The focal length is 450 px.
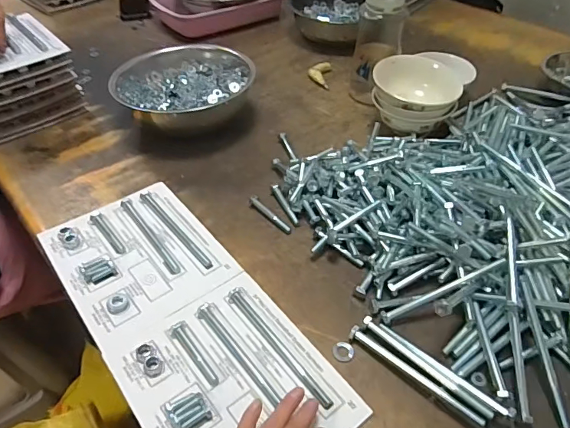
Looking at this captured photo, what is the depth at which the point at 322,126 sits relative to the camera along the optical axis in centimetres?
82.5

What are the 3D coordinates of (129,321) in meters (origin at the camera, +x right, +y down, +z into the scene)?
(-0.181, 0.125, 0.521)

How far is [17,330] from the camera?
100.0 centimetres

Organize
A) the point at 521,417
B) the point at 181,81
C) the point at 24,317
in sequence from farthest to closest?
the point at 24,317, the point at 181,81, the point at 521,417

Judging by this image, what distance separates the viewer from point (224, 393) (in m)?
0.460

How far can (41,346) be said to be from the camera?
104.5 cm

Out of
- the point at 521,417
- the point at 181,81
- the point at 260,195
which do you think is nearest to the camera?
the point at 521,417

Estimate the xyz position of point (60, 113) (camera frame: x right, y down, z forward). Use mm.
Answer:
(-427, -191, 847)

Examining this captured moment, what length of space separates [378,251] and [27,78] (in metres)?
0.668

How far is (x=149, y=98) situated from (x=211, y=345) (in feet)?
1.751

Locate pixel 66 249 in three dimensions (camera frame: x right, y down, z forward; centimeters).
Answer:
(-29.2, 4.8, 59.6)

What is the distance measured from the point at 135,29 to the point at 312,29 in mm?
470

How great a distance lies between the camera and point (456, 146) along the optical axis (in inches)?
29.42

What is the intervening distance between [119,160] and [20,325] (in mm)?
528

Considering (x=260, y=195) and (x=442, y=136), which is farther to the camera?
(x=442, y=136)

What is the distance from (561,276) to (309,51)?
2.501ft

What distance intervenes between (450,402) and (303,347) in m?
0.160

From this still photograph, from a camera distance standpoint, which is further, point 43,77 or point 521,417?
point 43,77

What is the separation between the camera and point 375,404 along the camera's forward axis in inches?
18.03

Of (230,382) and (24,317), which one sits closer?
(230,382)

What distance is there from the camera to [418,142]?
742mm

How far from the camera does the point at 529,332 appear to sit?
49.0 cm

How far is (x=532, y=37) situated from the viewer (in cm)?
111.6
